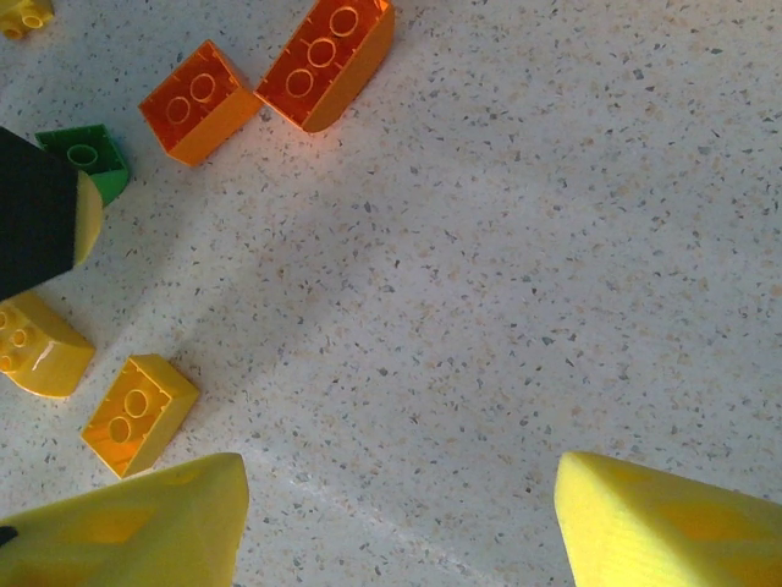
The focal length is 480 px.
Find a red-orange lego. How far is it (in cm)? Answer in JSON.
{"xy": [202, 103], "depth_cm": 22.0}
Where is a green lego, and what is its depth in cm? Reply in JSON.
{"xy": [88, 147], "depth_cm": 24.3}
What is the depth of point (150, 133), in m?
0.252
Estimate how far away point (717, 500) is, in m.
0.069
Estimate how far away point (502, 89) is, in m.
0.205
